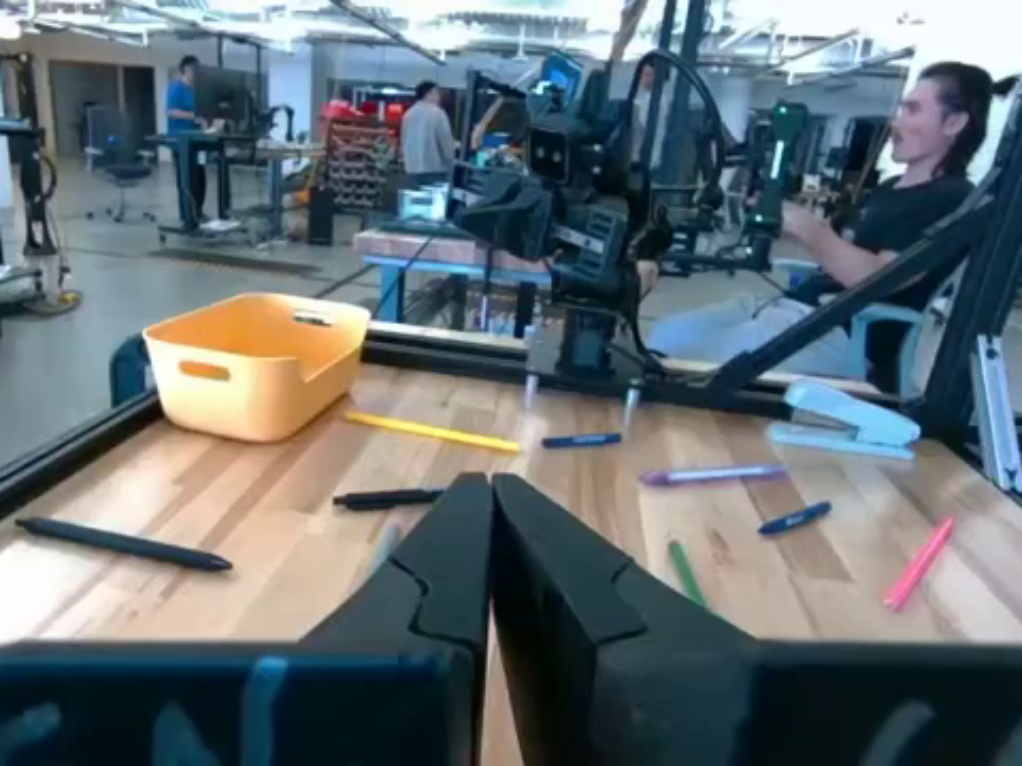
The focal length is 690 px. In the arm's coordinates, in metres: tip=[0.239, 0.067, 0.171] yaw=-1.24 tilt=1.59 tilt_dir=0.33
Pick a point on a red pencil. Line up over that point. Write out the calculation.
Red pencil: pixel (903, 588)
Going straight down, the gripper lands: below the picture
Gap right in the picture ≈ 0.301 m
Gap up in the picture ≈ 0.276 m
Picture right, in the arm's axes = (cos(yaw), sin(yaw)) = (cos(-1.24), sin(-1.24)) = (0.325, -0.946)
Picture up, in the arm's axes = (-sin(yaw), cos(yaw)) = (0.946, 0.325)
Move = gap right · picture right + gap up · picture up = 0.301 · (0.325, -0.946) + 0.276 · (0.946, 0.325) = (0.359, -0.195) m
Goal = tip + move = (0.239, 0.067) + (0.359, -0.195) = (0.598, -0.128) m
Length of the move = √(0.359² + (-0.195)²) = 0.409 m
Lined up to begin with (within 0.02 m)? 0.409 ≥ 0.02, so no
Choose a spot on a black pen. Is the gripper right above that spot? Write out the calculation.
Black pen: pixel (122, 543)
Going straight down, the gripper lands: below the picture
Gap right in the picture ≈ -0.190 m
Gap up in the picture ≈ 0.267 m
Picture right, in the arm's axes = (cos(yaw), sin(yaw)) = (cos(-1.24), sin(-1.24)) = (0.325, -0.946)
Picture up, in the arm's axes = (-sin(yaw), cos(yaw)) = (0.946, 0.325)
Move = gap right · picture right + gap up · picture up = -0.190 · (0.325, -0.946) + 0.267 · (0.946, 0.325) = (0.191, 0.267) m
Goal = tip + move = (0.239, 0.067) + (0.191, 0.267) = (0.430, 0.334) m
Length of the move = √(0.191² + 0.267²) = 0.328 m
Lined up (within 0.02 m)? 0.328 ≥ 0.02, so no
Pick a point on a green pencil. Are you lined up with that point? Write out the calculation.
Green pencil: pixel (676, 545)
Going straight down, the gripper lands: below the picture
Gap right in the picture ≈ 0.166 m
Gap up in the picture ≈ 0.315 m
Picture right, in the arm's axes = (cos(yaw), sin(yaw)) = (cos(-1.24), sin(-1.24)) = (0.325, -0.946)
Picture up, in the arm's axes = (-sin(yaw), cos(yaw)) = (0.946, 0.325)
Move = gap right · picture right + gap up · picture up = 0.166 · (0.325, -0.946) + 0.315 · (0.946, 0.325) = (0.352, -0.055) m
Goal = tip + move = (0.239, 0.067) + (0.352, -0.055) = (0.591, 0.012) m
Length of the move = √(0.352² + (-0.055)²) = 0.356 m
Lined up (within 0.02 m)? 0.356 ≥ 0.02, so no
